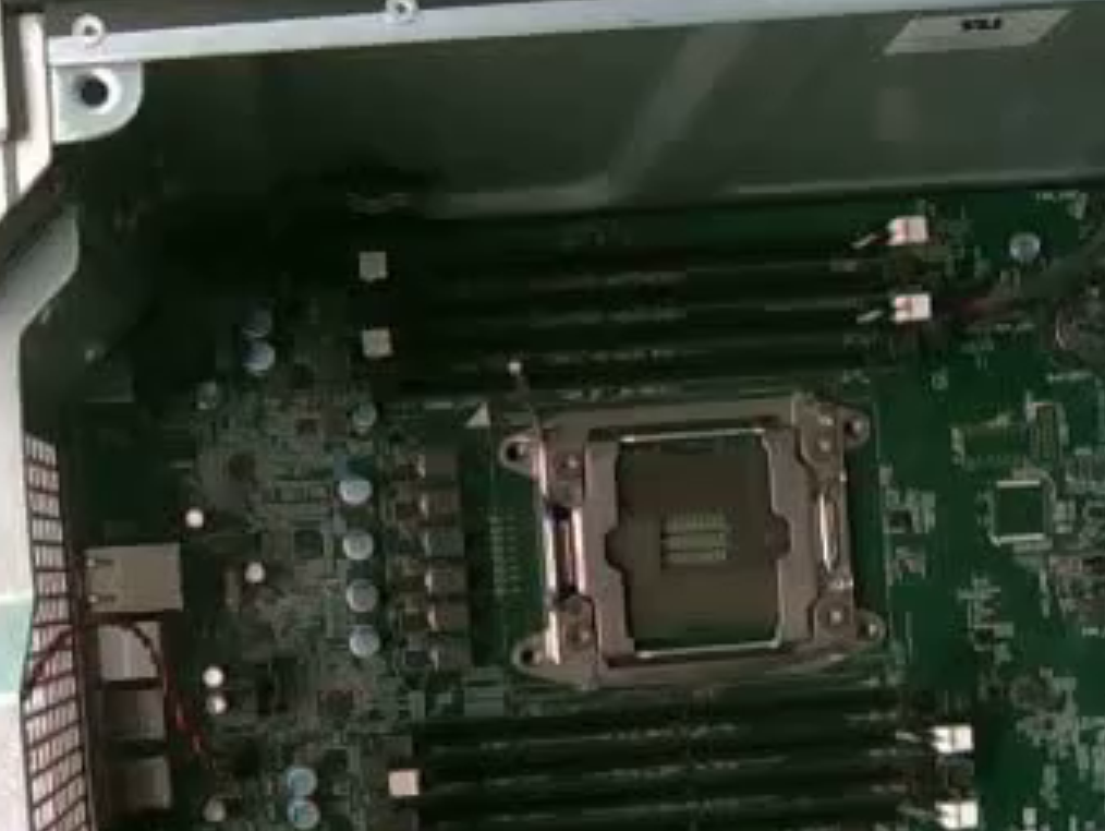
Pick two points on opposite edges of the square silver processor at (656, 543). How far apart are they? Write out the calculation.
Real size ≈ 8.4 cm
Opposite edges: (543, 551), (846, 531)
Size in pixels = √((846 − 543)² + (551 − 531)²) = 304 px
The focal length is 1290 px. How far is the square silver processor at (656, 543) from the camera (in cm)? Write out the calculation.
Distance = focal length × real size ÷ size in pixels = 1290 × 8.4 ÷ 304 = 35.6 cm
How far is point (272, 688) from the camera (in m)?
0.349
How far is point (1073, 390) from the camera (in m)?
0.356
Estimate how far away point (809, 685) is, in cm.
35.7
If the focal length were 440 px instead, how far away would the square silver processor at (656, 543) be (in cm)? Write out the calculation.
Distance = focal length × real size ÷ size in pixels = 440 × 8.4 ÷ 304 = 12.2 cm
